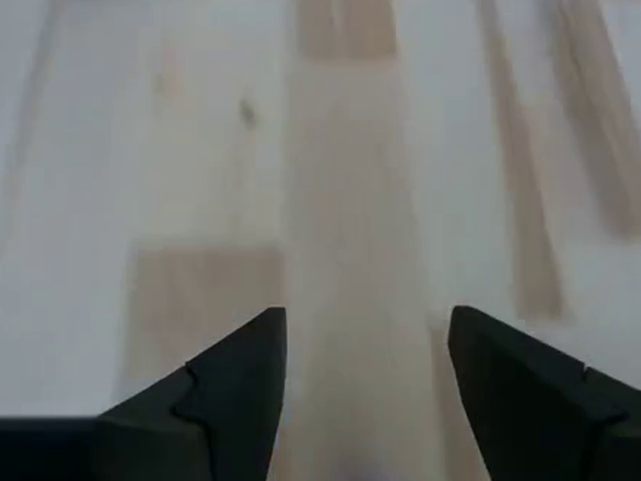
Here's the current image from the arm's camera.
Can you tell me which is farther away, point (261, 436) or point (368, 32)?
point (368, 32)

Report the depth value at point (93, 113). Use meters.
0.166 meters

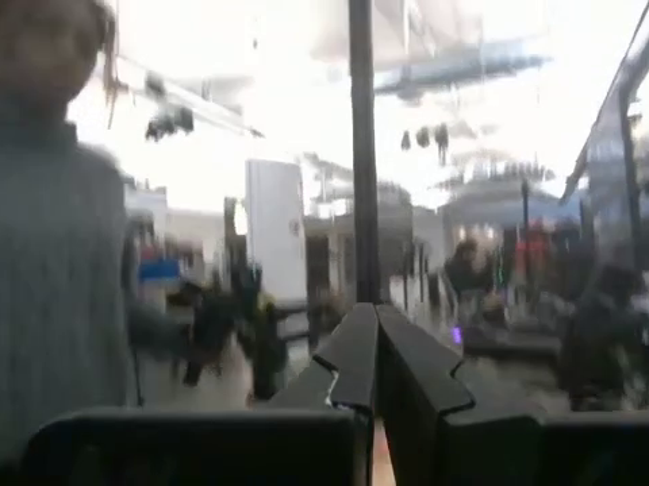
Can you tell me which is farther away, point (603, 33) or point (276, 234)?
point (276, 234)

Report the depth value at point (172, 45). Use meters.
3.697 meters

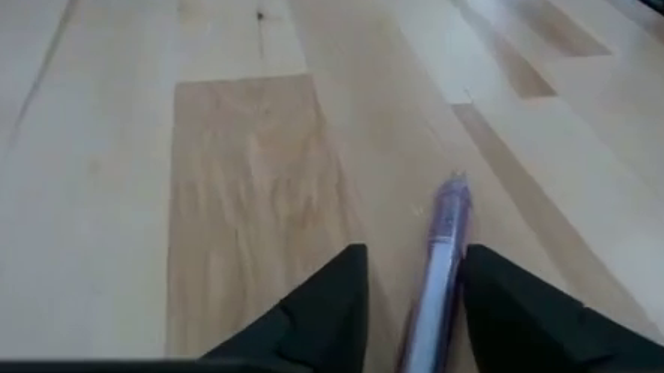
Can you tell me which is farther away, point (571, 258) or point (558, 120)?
point (558, 120)

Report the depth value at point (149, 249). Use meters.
0.121 meters

